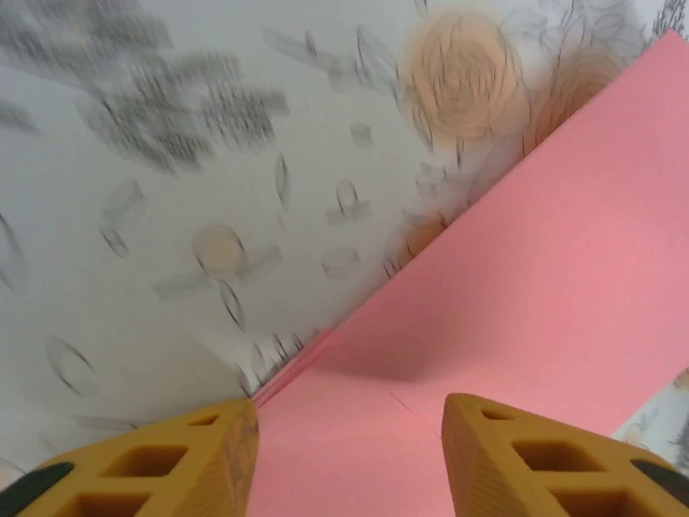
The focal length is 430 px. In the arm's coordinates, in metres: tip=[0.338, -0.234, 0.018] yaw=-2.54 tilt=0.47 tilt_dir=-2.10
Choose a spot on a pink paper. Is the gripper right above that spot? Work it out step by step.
Pink paper: pixel (544, 307)
Going straight down, the gripper lands at: (337, 402)
Error right in the picture ≈ 0.054 m
Error up in the picture ≈ 0.017 m
Picture right, in the arm's axes = (cos(yaw), sin(yaw)) = (cos(-2.54), sin(-2.54)) = (-0.824, -0.566)
Picture up, in the arm's axes = (-sin(yaw), cos(yaw)) = (0.566, -0.824)
Move = error right * picture right + error up * picture up = 0.054 * (-0.824, -0.566) + 0.017 * (0.566, -0.824) = (-0.035, -0.045) m
Goal = tip + move = (0.338, -0.234) + (-0.035, -0.045) = (0.303, -0.279) m
Length of the move = sqrt((-0.035)^2 + (-0.045)^2) = 0.057 m
Lined up (within 0.02 m)? 0.057 >= 0.02, so no
